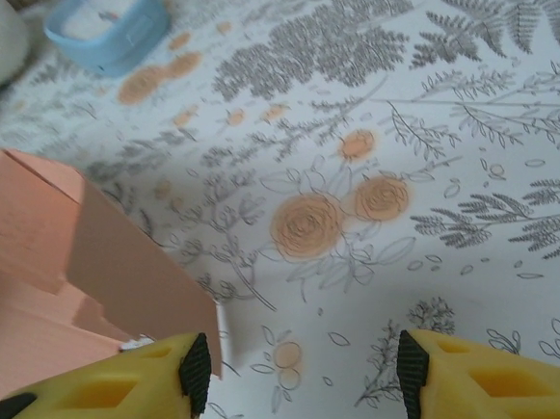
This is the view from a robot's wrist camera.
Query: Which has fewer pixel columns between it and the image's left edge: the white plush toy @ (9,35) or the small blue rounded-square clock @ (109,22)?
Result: the white plush toy
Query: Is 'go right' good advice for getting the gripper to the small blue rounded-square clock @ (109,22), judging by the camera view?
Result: no
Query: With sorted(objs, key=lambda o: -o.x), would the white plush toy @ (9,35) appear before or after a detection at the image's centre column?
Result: after
